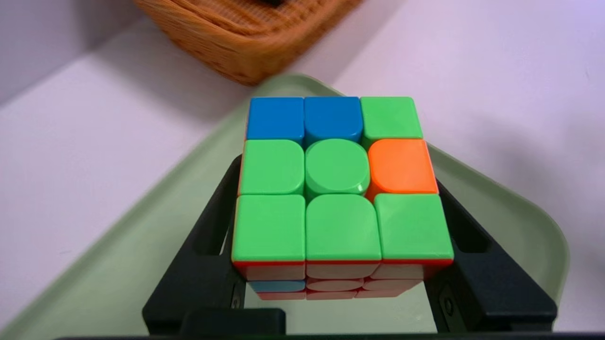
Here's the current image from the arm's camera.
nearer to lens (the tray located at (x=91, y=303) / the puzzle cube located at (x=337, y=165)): the puzzle cube
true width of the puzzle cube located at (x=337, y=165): 2 cm
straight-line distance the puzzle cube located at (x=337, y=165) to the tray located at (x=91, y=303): 19 cm
